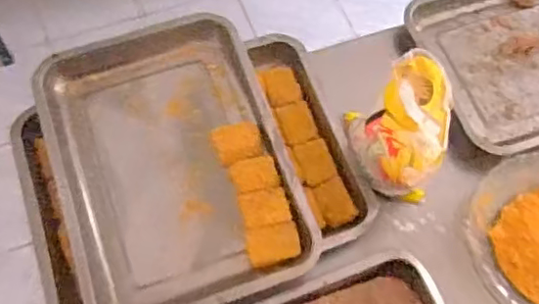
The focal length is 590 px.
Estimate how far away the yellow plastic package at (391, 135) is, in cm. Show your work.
Opposite edges: (413, 49), (413, 203)
Real size ~ 17.3 cm
Size in the image = 203 - 49 = 154 px
Distance from the camera = focal length * real size / size in the image = 590 * 17.3 / 154 = 66.3 cm
